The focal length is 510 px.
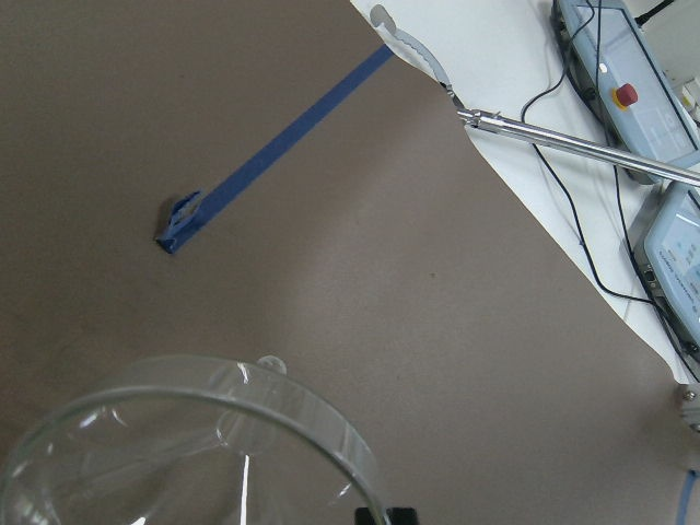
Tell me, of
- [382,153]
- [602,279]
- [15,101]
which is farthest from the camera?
[602,279]

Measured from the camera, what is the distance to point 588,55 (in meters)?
0.680

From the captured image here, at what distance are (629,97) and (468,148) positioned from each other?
42.4cm

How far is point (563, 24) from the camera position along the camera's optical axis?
27.27 inches

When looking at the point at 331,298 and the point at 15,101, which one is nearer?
the point at 15,101

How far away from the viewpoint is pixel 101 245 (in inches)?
8.63

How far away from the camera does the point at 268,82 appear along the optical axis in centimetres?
29.4

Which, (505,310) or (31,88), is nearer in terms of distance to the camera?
(31,88)

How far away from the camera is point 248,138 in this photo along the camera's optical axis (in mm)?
275

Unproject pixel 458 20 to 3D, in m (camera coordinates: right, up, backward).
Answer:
(0.127, 0.285, -0.591)

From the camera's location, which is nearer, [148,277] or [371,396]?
[148,277]

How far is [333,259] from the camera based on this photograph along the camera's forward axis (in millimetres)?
280

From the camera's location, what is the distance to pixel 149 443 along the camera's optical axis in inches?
7.94

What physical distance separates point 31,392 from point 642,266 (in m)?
0.656

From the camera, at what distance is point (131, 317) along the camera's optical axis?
21.7cm

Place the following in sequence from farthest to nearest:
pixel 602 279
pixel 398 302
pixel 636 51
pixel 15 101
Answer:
pixel 636 51 → pixel 602 279 → pixel 398 302 → pixel 15 101

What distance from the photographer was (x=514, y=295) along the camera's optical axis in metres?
0.350

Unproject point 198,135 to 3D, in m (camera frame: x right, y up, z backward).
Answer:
(-0.078, 0.066, -0.260)

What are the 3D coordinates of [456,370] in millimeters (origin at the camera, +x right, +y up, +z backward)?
(63, -63, -302)

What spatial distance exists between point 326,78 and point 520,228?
0.175m

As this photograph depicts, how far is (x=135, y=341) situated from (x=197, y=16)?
183 mm

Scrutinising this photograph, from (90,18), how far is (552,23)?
65.2 centimetres

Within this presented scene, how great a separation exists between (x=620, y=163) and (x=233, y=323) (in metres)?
0.556
